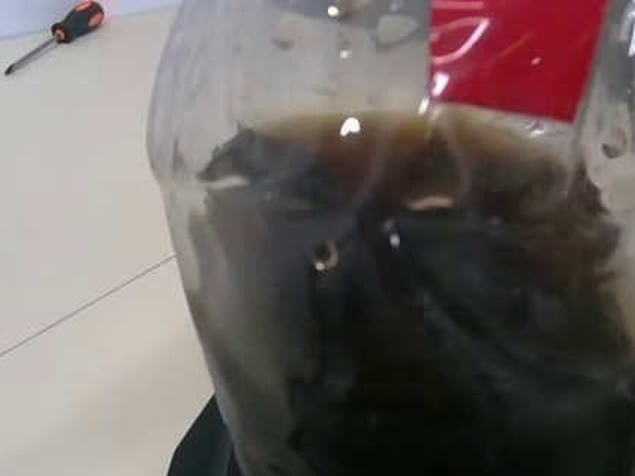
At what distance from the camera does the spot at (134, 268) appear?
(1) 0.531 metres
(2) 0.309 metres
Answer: (2)
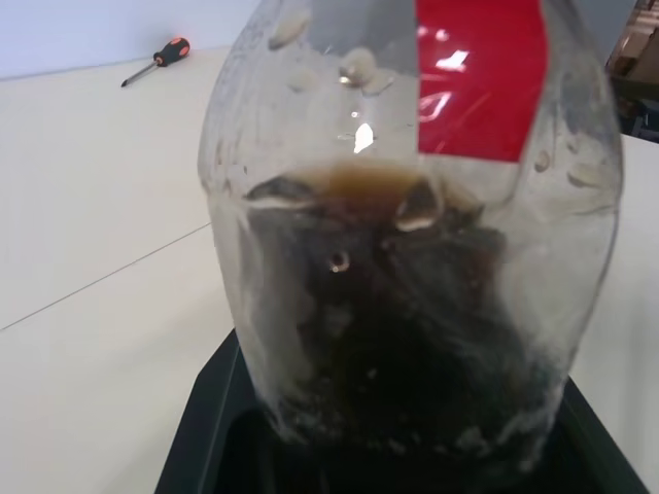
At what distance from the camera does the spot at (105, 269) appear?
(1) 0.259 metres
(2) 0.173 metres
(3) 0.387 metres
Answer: (1)
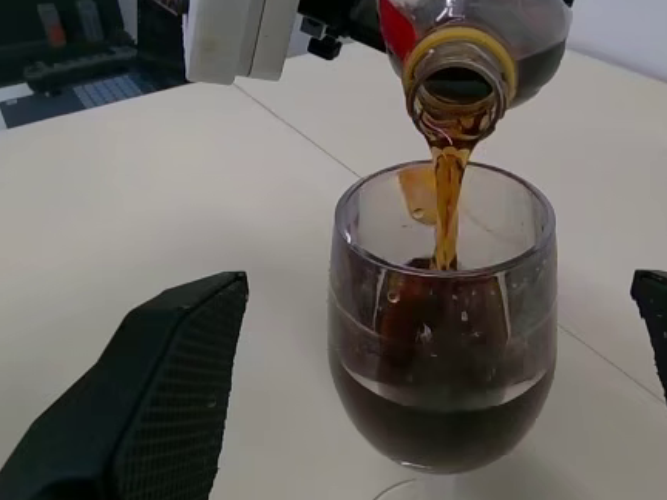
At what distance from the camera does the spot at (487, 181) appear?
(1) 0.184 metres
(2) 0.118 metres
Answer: (1)
